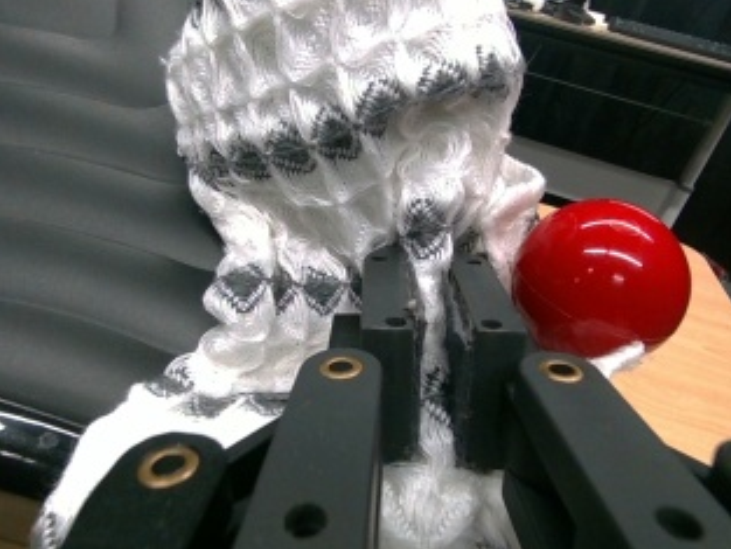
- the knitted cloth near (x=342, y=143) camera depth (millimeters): 101
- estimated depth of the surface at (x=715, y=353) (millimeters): 331
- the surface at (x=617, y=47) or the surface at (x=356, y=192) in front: surface at (x=356, y=192)
